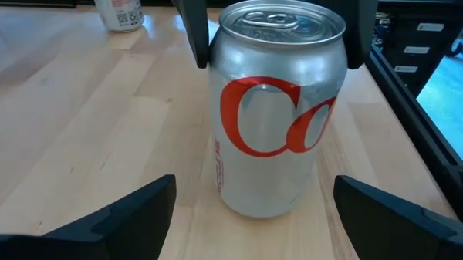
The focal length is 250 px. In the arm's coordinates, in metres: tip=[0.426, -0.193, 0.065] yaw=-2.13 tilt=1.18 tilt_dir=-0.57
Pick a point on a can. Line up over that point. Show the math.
Can: pixel (278, 55)
Spot straight below the gripper: (243, 253)
Gap right in the picture ≈ 0.007 m
Gap up in the picture ≈ 0.025 m
Picture right, in the arm's axes = (cos(yaw), sin(yaw)) = (cos(-2.13), sin(-2.13)) = (-0.531, -0.848)
Picture up, in the arm's axes = (-sin(yaw), cos(yaw)) = (0.848, -0.531)
Move = gap right * picture right + gap up * picture up = 0.007 * (-0.531, -0.848) + 0.025 * (0.848, -0.531) = (0.017, -0.019) m
Target = tip + move = (0.426, -0.193) + (0.017, -0.019) = (0.443, -0.212) m
Length of the move = sqrt(0.017^2 + (-0.019)^2) = 0.025 m
Lined up before the move (within 0.02 m)? 0.025 >= 0.02, so no
